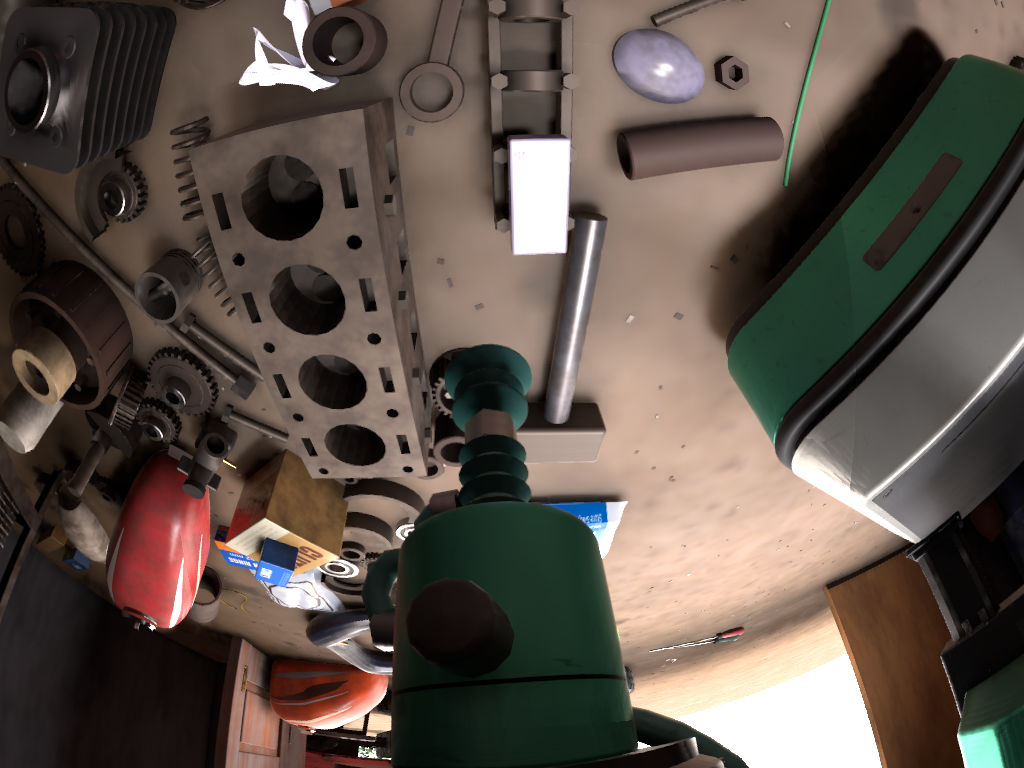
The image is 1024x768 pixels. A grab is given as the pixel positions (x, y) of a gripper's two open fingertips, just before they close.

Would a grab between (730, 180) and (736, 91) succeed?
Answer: Yes

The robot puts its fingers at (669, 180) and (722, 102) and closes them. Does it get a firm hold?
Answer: Yes

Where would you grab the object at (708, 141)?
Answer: [[692, 107], [699, 172]]

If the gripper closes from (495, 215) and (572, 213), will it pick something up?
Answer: Yes

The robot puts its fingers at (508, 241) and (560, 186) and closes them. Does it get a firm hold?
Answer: No

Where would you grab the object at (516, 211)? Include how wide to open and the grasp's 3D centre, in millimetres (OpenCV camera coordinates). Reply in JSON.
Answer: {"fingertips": [[492, 188], [575, 187]], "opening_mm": 62, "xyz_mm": [16, -145, 300]}

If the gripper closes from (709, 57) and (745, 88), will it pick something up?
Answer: Yes

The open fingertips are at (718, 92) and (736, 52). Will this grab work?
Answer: Yes

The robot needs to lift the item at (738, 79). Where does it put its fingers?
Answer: [[727, 100], [729, 43]]

